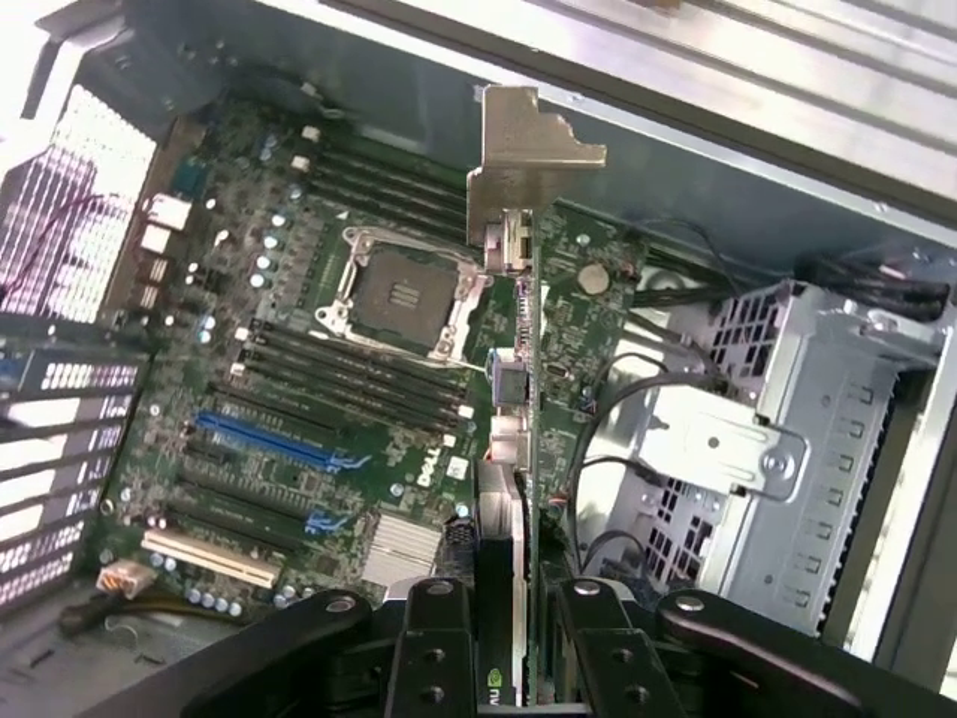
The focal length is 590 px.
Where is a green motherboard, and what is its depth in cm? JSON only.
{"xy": [307, 434], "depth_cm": 38.0}
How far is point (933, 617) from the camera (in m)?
0.241
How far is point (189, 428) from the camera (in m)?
0.378
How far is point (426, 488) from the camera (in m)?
0.383
